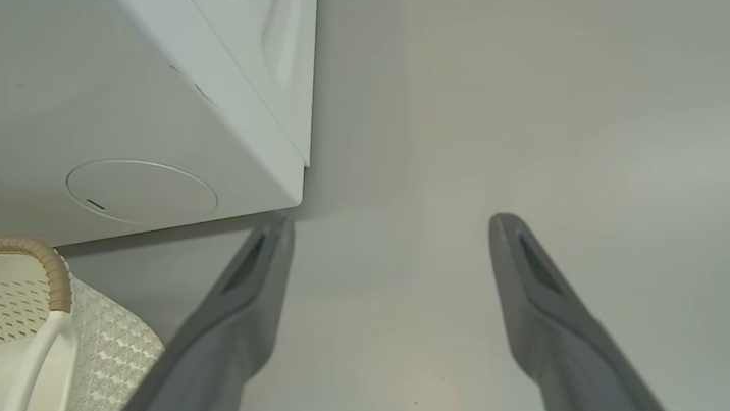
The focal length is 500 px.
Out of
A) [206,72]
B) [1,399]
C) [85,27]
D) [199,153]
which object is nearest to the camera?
[85,27]

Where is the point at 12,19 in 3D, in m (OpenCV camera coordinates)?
(-0.176, -0.093, 0.250)

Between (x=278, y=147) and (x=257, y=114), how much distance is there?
0.125 feet

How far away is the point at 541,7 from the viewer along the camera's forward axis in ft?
1.732

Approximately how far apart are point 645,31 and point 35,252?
0.538 m

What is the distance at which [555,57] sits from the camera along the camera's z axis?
1.601ft

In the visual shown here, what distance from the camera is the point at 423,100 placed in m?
0.507

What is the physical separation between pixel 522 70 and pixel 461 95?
0.063 metres

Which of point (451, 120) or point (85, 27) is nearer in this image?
point (85, 27)

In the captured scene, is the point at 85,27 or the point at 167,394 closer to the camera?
the point at 167,394

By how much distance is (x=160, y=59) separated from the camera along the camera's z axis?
0.916ft

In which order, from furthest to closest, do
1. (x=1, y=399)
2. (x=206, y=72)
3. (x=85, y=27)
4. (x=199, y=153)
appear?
(x=1, y=399)
(x=199, y=153)
(x=206, y=72)
(x=85, y=27)

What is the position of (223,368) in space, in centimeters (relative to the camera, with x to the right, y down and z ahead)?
(-2.1, 2.5, 7.5)

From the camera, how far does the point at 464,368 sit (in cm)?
35.9

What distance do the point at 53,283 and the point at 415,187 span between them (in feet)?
0.942

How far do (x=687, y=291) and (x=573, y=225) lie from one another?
0.298 ft

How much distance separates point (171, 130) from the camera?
329 millimetres

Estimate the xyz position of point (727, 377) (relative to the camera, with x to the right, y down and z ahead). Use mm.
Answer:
(232, 110, 308)

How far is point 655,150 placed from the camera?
40.8 centimetres

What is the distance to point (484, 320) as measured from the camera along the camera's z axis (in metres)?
0.373

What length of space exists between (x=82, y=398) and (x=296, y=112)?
0.282m

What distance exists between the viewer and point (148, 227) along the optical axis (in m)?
0.442

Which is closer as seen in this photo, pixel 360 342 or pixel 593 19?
pixel 360 342
